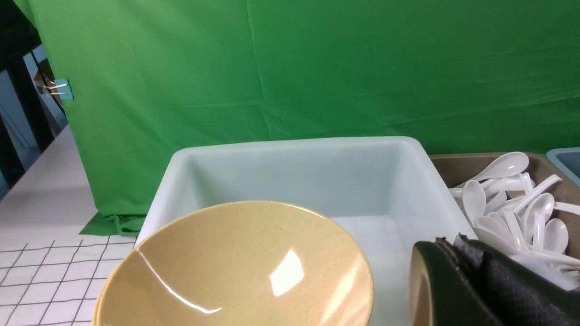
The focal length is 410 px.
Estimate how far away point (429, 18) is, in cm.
62.1
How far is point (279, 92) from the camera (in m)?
0.68
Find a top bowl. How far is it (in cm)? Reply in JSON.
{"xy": [252, 263], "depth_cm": 42.2}
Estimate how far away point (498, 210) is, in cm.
66.8
